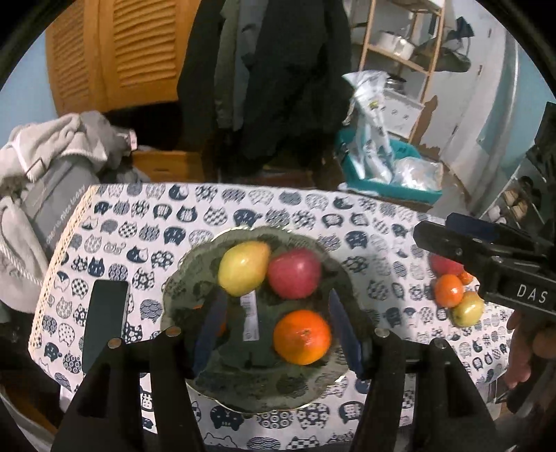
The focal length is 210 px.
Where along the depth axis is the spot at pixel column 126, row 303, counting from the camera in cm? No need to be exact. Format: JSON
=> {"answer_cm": 25}
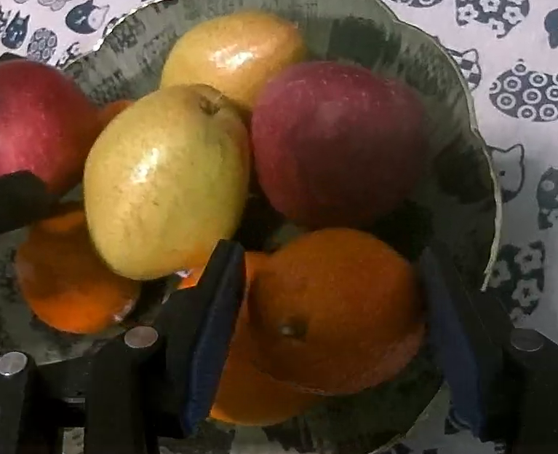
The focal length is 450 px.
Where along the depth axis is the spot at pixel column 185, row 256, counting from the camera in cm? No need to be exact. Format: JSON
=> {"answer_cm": 16}
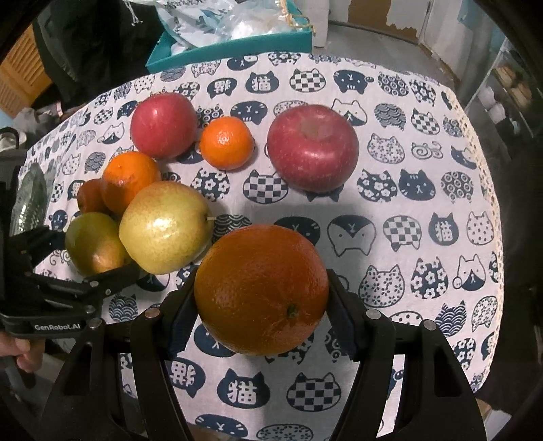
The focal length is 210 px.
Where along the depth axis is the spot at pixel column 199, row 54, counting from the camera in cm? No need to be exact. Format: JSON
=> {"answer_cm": 30}
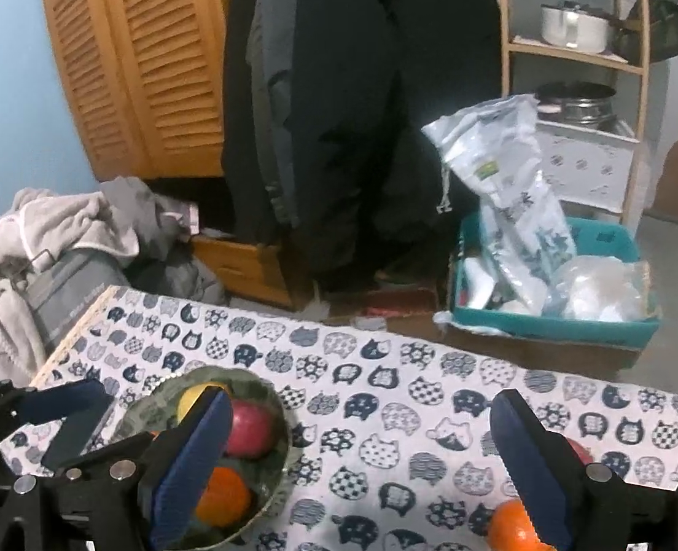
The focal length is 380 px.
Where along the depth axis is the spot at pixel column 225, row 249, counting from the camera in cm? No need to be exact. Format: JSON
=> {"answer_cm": 103}
